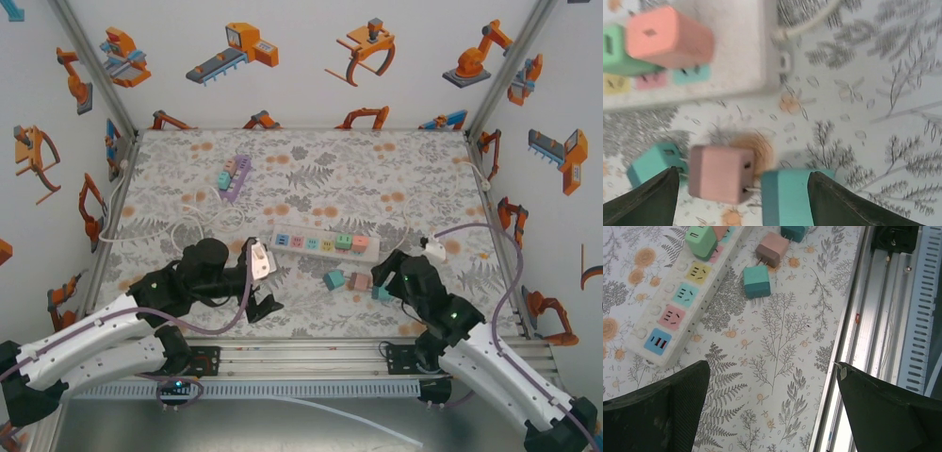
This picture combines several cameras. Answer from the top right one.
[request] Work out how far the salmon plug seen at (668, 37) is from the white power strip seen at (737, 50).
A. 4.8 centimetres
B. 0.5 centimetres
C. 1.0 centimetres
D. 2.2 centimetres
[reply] A.
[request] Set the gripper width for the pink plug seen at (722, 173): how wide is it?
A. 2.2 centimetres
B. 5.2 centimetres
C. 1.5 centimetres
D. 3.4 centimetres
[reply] B.
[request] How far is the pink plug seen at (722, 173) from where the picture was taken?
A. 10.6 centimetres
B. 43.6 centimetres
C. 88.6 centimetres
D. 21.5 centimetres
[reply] D.
